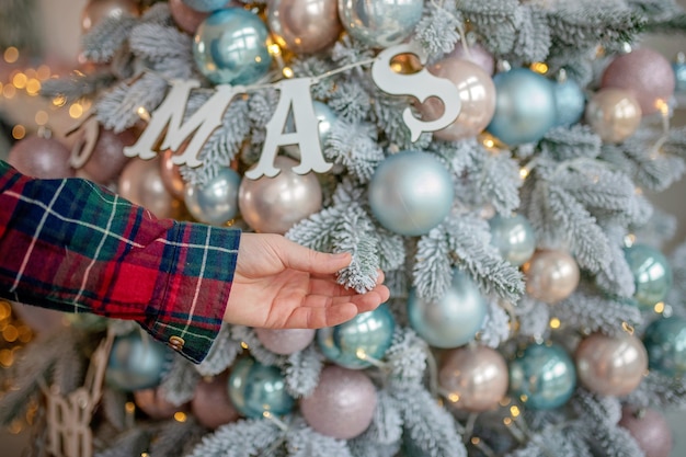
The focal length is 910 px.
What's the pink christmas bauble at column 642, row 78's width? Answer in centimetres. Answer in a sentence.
From the image, the width of the pink christmas bauble at column 642, row 78 is estimated at 7.6cm.
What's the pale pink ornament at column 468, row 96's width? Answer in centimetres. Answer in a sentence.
From the image, the width of the pale pink ornament at column 468, row 96 is estimated at 7.5cm.
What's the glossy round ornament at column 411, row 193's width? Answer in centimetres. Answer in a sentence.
From the image, the width of the glossy round ornament at column 411, row 193 is estimated at 8.0cm.
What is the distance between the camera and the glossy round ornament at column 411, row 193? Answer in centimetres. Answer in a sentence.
The estimated depth of the glossy round ornament at column 411, row 193 from the camera is 84.1cm.
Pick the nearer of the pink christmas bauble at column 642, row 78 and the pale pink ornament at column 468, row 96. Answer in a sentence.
The pink christmas bauble at column 642, row 78 and the pale pink ornament at column 468, row 96 differ in depth, and the closer of them is the pale pink ornament.
